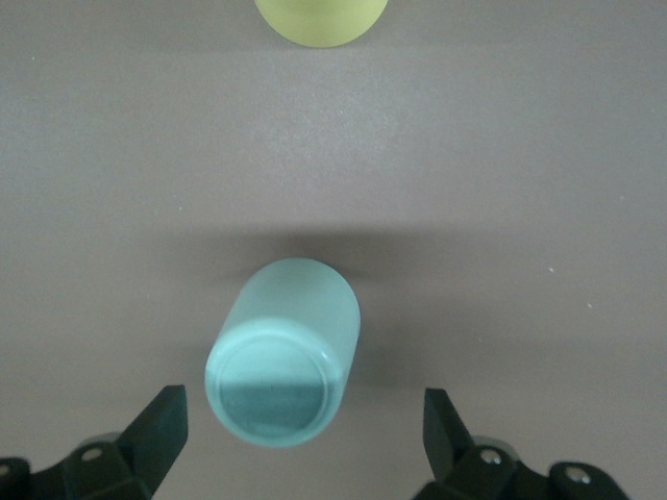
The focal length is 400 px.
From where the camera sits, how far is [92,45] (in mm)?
220

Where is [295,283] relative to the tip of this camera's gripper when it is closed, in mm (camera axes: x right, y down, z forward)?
(-9, -44, 33)

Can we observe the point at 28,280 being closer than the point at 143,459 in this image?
No

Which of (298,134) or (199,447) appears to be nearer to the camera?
(298,134)

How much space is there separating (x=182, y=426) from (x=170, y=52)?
0.19m

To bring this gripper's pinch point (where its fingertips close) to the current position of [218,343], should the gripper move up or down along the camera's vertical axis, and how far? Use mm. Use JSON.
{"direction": "up", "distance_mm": 23}

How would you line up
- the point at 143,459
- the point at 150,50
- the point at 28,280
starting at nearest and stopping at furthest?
1. the point at 143,459
2. the point at 150,50
3. the point at 28,280

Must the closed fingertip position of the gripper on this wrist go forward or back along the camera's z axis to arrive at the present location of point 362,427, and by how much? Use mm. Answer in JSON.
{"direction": "forward", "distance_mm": 87}

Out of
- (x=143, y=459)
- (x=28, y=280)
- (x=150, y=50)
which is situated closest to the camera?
(x=143, y=459)

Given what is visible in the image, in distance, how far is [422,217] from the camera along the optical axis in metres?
0.23

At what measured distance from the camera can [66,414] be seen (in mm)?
255

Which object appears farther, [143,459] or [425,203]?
[425,203]

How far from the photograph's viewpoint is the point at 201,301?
241 mm

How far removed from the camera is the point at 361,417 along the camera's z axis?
25.0 cm

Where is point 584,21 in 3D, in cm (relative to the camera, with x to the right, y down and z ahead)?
(13.1, -12.2, 21.1)

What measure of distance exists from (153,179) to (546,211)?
22.5cm

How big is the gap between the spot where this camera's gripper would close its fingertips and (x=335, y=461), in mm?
118

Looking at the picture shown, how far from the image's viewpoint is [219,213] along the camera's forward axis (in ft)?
0.76

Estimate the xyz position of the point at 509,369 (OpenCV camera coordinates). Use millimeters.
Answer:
(104, 71, 242)

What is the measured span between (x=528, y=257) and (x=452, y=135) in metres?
0.08

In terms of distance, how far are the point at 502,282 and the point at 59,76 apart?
0.909 feet

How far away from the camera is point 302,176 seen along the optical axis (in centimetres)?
22.8

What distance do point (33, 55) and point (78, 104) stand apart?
0.112ft

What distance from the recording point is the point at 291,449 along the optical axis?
0.26 metres

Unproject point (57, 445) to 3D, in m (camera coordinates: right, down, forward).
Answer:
(-0.180, 0.125, 0.259)

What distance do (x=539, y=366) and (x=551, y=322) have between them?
28 mm

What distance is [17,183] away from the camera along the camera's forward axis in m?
0.23
